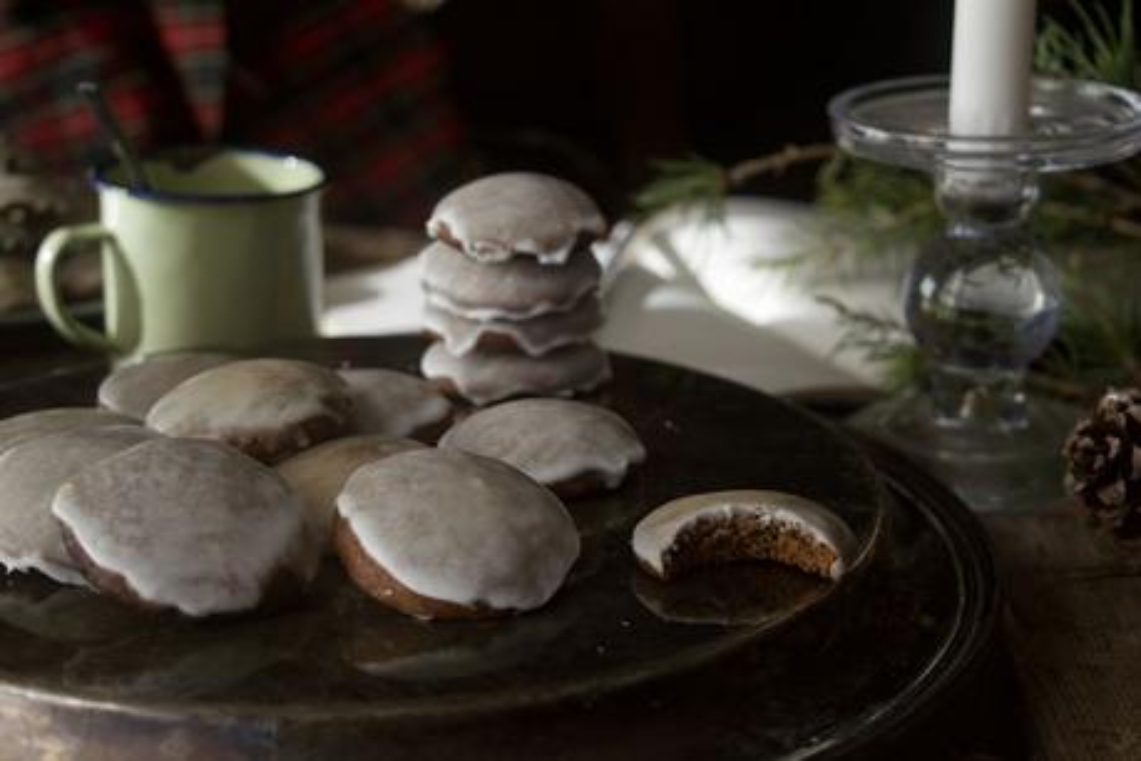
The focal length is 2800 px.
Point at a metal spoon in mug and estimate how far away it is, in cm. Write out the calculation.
Position in the image: (115, 135)
Endpoints: (83, 83), (145, 190)
Apparent span = √((145 − 83)² + (190 − 83)²) = 124 px
True span ≈ 4.5 cm
Distance = focal length × true span / apparent span = 2800 × 4.5 / 124 = 101.6 cm
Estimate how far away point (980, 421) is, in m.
0.994
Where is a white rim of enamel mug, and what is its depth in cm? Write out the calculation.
Position in the image: (210, 197)
Endpoints: (93, 182), (326, 177)
Apparent span = √((326 − 93)² + (182 − 177)²) = 233 px
True span ≈ 8.5 cm
Distance = focal length × true span / apparent span = 2800 × 8.5 / 233 = 102.1 cm
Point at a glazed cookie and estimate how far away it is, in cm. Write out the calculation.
Position in the image: (187, 528)
Endpoints: (53, 506), (316, 548)
Apparent span = √((316 − 53)² + (548 − 506)²) = 266 px
True span ≈ 7.3 cm
Distance = focal length × true span / apparent span = 2800 × 7.3 / 266 = 76.8 cm
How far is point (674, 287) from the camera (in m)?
1.149
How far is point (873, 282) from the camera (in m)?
1.145
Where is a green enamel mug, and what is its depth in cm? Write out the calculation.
Position in the image: (197, 254)
Endpoints: (38, 294), (319, 222)
Apparent span = √((319 − 38)² + (294 − 222)²) = 290 px
True span ≈ 10.4 cm
Distance = focal length × true span / apparent span = 2800 × 10.4 / 290 = 100.4 cm
